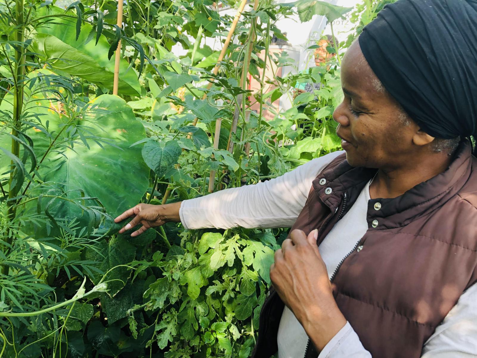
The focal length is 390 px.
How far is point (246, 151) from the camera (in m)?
1.405
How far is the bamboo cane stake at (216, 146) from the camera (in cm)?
122.9
